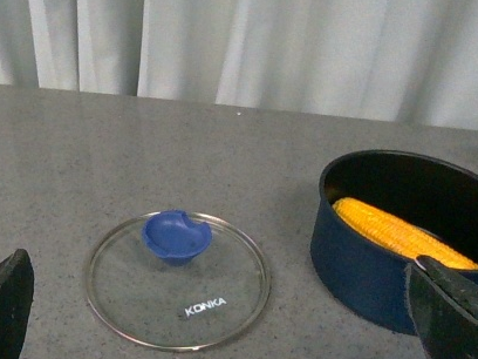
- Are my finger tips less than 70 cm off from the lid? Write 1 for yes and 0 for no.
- 1
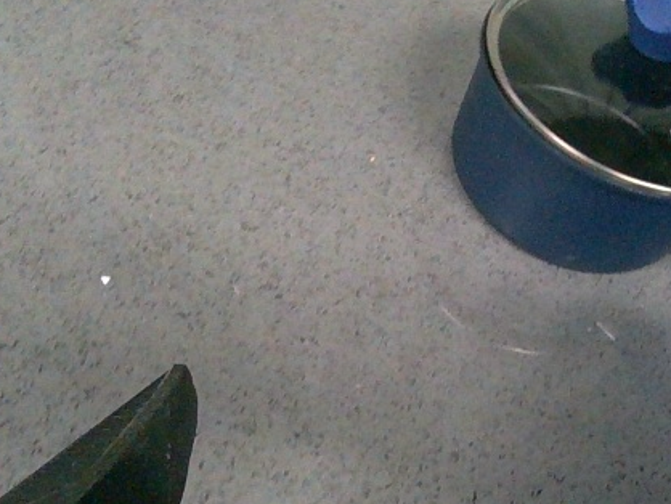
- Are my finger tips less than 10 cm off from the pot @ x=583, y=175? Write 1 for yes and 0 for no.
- 0
